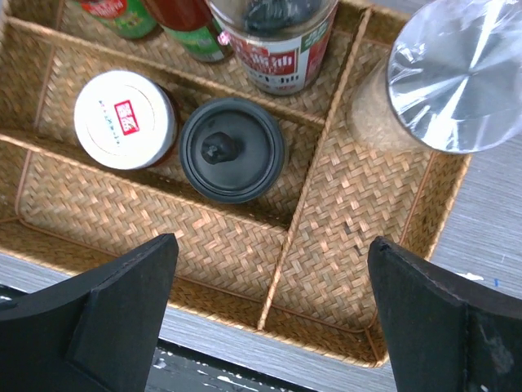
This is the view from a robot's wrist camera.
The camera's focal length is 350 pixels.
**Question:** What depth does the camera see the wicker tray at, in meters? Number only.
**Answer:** 0.26

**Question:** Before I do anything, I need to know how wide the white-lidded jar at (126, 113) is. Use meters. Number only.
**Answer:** 0.06

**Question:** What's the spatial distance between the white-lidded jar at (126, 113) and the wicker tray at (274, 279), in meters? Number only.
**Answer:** 0.15

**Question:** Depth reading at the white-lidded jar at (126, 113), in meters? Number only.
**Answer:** 0.22

